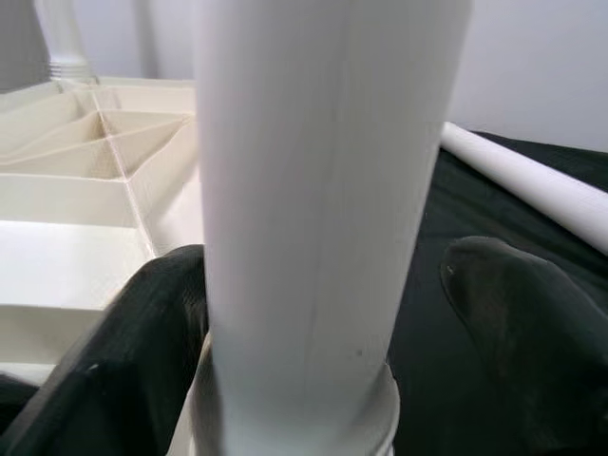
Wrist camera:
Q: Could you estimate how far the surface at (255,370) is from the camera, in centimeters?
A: It's about 6.7 cm away.
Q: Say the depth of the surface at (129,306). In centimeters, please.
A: It's about 6.3 cm away.
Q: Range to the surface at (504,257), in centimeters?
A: The camera is 7.6 cm from the surface at (504,257).
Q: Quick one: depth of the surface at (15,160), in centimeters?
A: It's 27.1 cm away.
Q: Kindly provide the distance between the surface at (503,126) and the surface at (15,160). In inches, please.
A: 19.3 in
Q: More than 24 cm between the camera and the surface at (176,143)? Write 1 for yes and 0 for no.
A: 1
